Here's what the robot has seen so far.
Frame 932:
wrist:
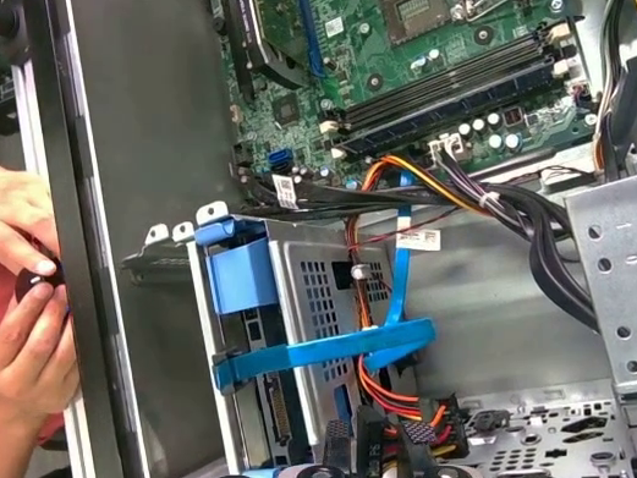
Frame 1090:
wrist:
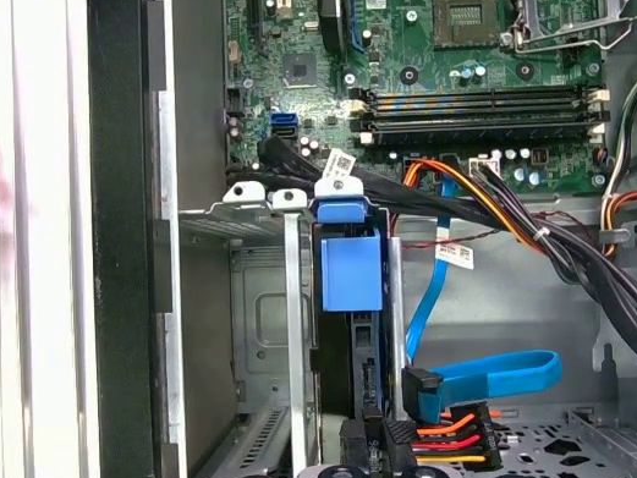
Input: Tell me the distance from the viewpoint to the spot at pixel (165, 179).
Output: ~6.7 inches
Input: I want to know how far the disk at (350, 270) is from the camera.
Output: ~6.8 inches
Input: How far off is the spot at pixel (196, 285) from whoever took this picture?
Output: ~10.1 inches
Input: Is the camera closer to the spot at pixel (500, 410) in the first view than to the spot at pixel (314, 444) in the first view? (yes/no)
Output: no
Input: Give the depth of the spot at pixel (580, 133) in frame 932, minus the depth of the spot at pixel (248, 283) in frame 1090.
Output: -2.3 inches
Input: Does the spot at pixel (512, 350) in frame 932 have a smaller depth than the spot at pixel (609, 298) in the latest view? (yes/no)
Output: no
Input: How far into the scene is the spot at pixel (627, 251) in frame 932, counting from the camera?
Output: ~5.3 inches
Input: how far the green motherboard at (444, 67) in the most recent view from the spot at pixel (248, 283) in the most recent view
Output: ~7.6 inches
